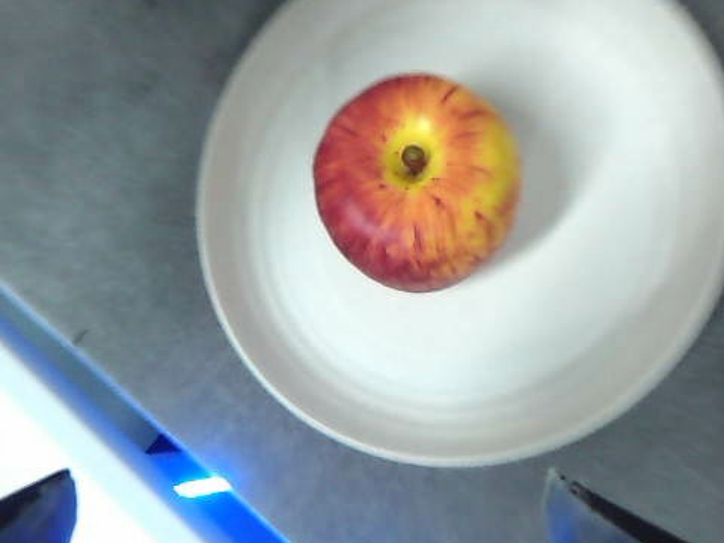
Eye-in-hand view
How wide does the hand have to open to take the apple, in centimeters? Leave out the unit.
6.7

